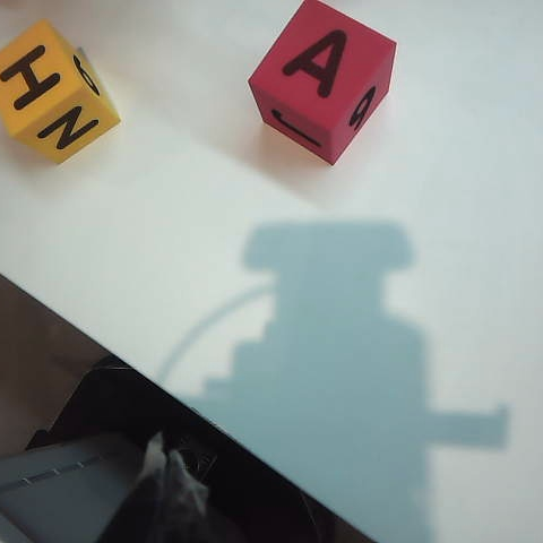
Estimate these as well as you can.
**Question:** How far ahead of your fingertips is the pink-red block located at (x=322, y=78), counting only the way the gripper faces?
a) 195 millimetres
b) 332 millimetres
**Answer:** a)

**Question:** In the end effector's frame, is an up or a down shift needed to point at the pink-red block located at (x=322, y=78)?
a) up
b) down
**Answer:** a)

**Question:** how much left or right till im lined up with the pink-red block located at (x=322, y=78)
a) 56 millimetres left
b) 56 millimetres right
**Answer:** b)

